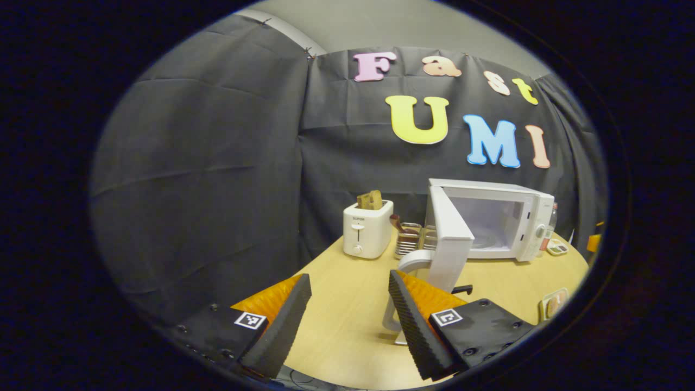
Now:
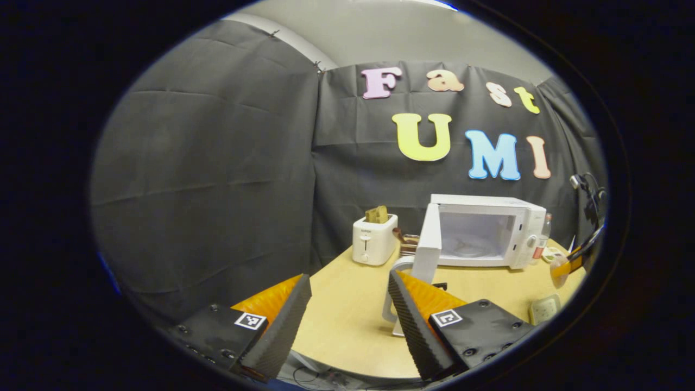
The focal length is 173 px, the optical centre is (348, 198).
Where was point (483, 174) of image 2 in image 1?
[482, 159]
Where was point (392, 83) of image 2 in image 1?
[385, 67]
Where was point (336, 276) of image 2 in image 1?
[326, 271]
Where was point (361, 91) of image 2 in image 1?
[353, 74]
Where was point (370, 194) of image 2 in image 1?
[362, 179]
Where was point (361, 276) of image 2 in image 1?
[354, 271]
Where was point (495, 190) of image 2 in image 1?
[495, 177]
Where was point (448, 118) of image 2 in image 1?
[445, 102]
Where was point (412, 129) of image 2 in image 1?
[407, 111]
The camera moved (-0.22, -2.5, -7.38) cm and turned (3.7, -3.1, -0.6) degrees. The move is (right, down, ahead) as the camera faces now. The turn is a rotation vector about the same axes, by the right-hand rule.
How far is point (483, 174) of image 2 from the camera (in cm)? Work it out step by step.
Same point in image 1: (482, 159)
Lens distortion: too large to triangulate
Depth by eye ≈ 76.7 cm
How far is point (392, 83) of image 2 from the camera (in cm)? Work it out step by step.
Same point in image 1: (385, 67)
Lens distortion: too large to triangulate
Depth by eye ≈ 92.8 cm
